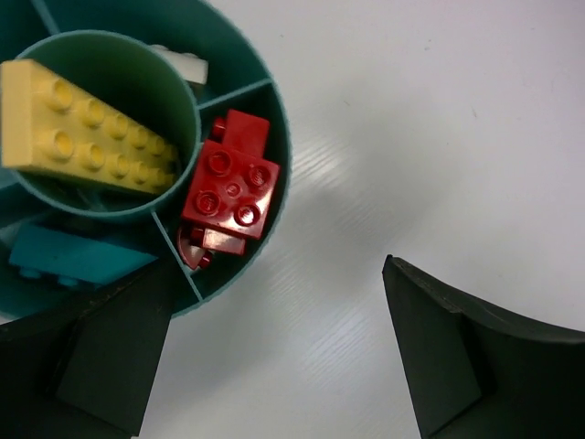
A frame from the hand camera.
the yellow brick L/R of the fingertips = Left.
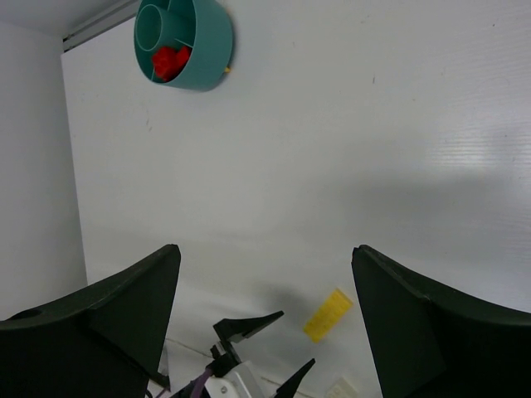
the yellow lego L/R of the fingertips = Right.
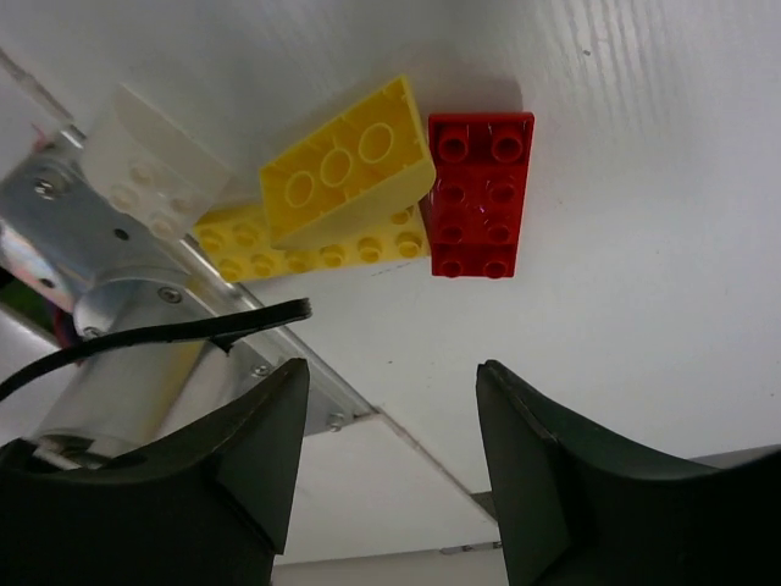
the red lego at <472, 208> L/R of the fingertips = Right.
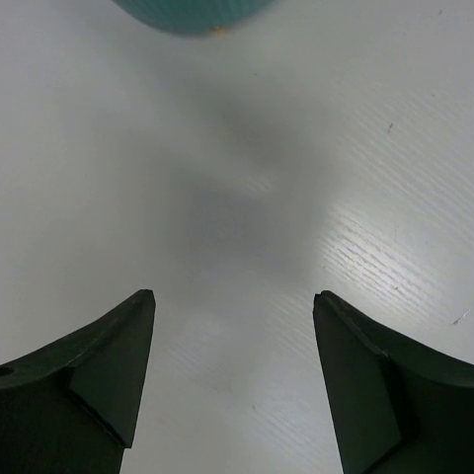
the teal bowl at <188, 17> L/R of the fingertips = Left.
